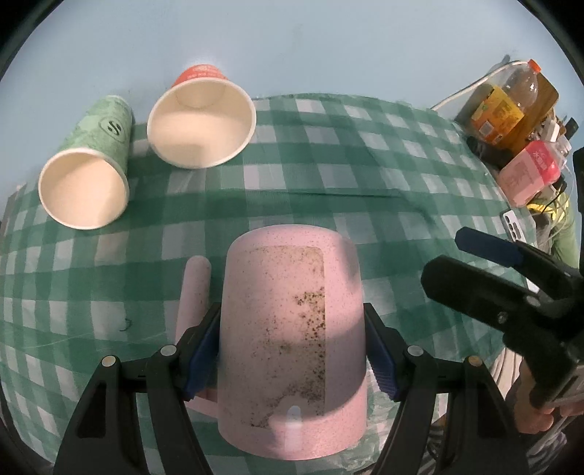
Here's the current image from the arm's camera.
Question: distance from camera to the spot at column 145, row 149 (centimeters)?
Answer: 18.3

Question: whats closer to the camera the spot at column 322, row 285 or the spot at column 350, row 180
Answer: spot at column 322, row 285

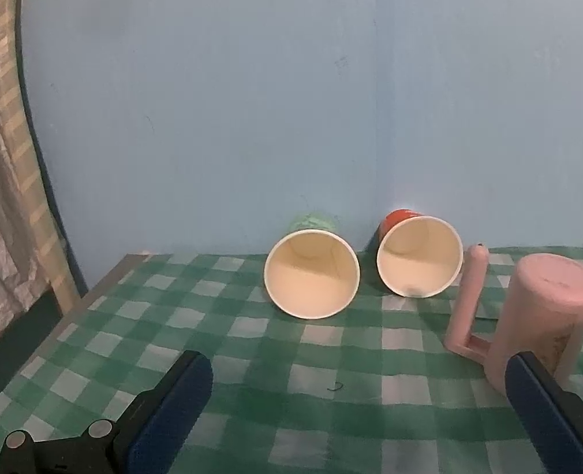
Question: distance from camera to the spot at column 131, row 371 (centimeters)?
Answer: 26.9

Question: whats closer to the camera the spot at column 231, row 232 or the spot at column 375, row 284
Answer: spot at column 375, row 284

